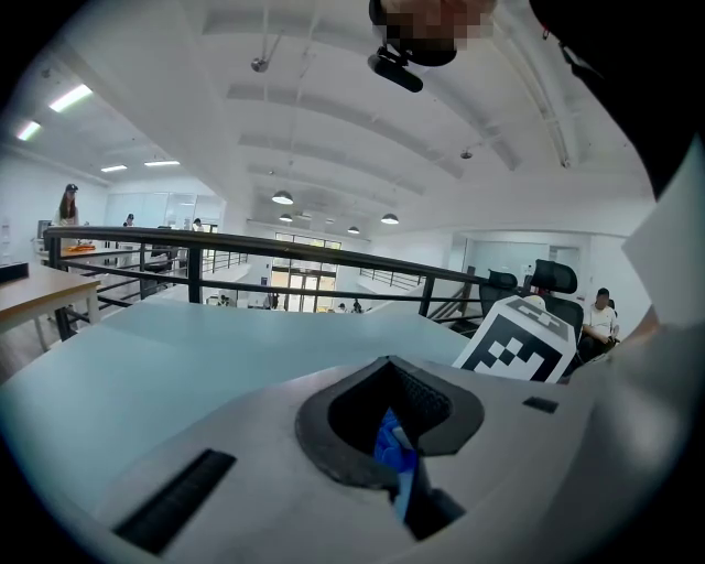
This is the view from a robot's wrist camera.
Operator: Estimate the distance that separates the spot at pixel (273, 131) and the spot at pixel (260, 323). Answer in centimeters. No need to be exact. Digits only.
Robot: 472
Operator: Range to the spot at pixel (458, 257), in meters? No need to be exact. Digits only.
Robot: 5.26
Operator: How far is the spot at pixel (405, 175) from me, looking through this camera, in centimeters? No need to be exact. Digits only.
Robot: 449
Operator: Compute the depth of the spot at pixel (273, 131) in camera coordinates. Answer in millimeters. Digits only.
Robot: 3005
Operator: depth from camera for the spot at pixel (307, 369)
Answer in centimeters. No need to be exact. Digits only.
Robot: 31
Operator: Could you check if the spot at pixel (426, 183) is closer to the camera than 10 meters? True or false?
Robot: True
